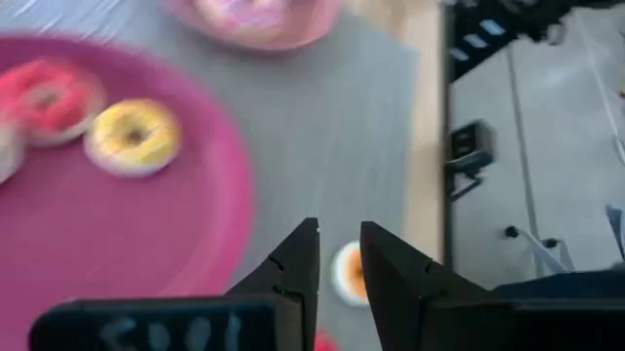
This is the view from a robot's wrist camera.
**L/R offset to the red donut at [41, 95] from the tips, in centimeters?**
left 18.8

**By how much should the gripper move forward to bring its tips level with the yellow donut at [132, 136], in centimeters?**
12.2

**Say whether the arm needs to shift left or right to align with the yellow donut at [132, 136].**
left

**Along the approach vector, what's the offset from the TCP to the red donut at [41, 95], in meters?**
0.112

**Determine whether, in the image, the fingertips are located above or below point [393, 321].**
above

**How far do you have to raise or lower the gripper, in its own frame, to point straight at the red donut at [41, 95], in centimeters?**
up 3.7

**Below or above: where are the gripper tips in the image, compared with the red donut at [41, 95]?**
below

